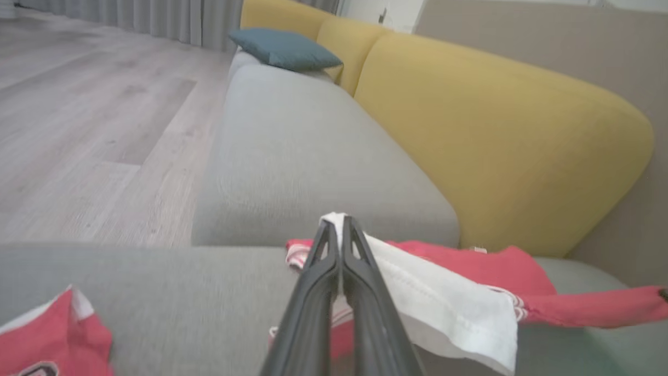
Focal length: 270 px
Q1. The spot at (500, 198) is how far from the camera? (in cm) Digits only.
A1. 58.5

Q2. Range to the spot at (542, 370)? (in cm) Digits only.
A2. 26.0

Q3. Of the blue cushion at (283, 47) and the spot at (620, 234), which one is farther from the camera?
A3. blue cushion at (283, 47)

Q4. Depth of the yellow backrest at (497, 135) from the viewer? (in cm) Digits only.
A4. 61.3

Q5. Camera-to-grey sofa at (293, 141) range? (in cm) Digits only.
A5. 62.3

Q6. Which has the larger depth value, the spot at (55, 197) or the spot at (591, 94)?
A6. spot at (55, 197)

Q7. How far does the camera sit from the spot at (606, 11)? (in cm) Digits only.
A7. 68.9

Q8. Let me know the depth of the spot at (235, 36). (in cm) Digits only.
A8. 147.0

